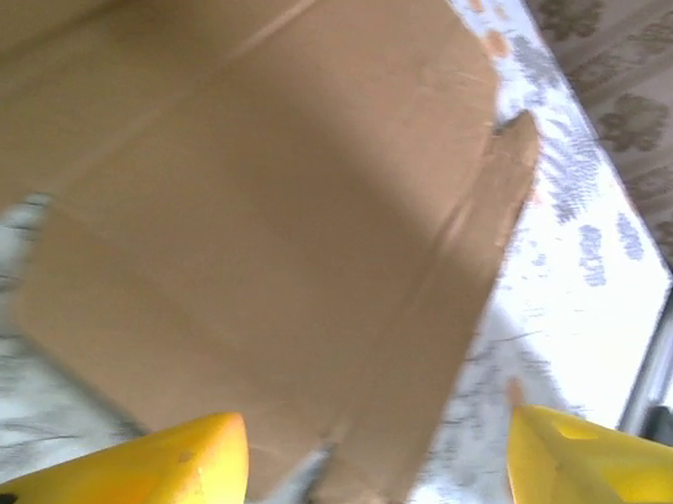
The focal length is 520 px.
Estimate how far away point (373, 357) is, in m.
0.271
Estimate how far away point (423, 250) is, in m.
0.320
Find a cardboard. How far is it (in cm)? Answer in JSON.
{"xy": [268, 154], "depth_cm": 26.6}
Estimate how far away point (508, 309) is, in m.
0.358
